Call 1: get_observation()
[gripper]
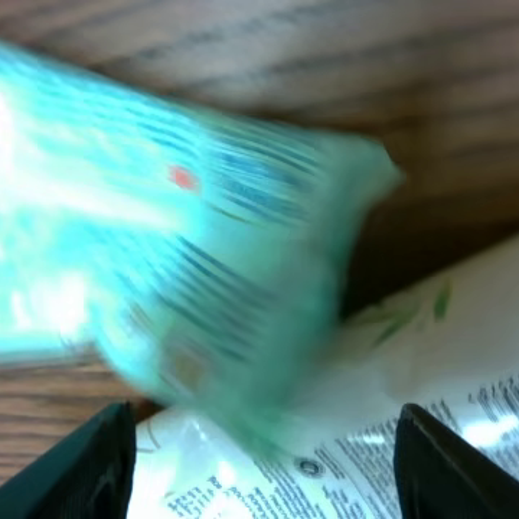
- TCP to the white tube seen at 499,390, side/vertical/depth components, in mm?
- 51mm right, 3mm up and 9mm forward, relative to the hand.
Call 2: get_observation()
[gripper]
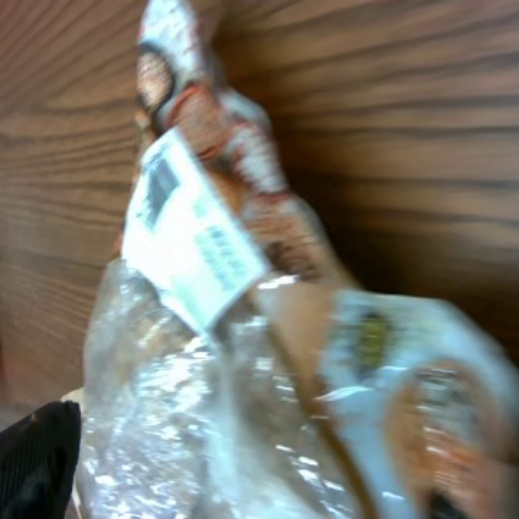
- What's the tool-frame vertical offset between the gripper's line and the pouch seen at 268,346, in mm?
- Estimate: 19mm up.
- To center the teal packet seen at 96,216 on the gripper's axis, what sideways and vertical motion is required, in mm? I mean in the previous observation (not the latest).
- Slide 45mm left and 29mm up.
